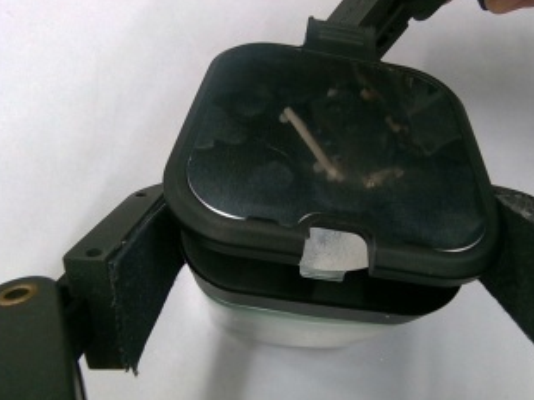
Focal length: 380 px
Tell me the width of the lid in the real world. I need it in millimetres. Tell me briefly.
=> Just about 71 mm.
